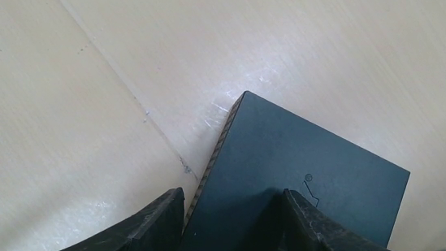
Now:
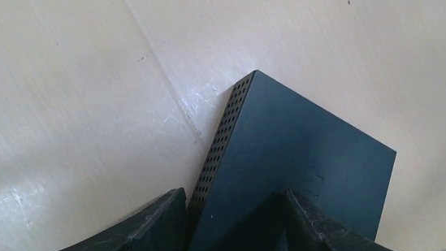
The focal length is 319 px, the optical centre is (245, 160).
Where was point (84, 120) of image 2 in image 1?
[34, 115]
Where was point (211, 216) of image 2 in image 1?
moved
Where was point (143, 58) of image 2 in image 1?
[83, 49]
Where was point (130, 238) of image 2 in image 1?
on the gripper
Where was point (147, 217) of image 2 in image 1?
on the gripper
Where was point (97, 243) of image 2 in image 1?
on the gripper
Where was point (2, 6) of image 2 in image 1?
out of view
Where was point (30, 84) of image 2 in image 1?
out of view
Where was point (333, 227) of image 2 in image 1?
on the gripper
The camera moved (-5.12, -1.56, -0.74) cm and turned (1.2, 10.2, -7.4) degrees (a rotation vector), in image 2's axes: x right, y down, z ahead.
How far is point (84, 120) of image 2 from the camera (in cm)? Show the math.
Same point in image 1: (34, 115)
Lens distortion: small
Corrected for the turn = (34, 115) rotated by (-1.2, -10.2, 7.4) degrees = (-50, 81)
Parallax in x = -50 − 84 = -134 px
Pixels from centre = -50 − 245 = -295 px
Depth = (focal length × move right − pixels from centre × move ahead) ÷ parallax = (319 × (-5.12) − (-295) × (-0.74)) ÷ (-134) = (-1633.28 − 218.3) ÷ (-134) = -1851.58 ÷ (-134) = 13.8 cm
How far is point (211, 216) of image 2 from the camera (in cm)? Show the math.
Same point in image 1: it moved, so can't triangulate
Depth by eye ≈ 13.3 cm
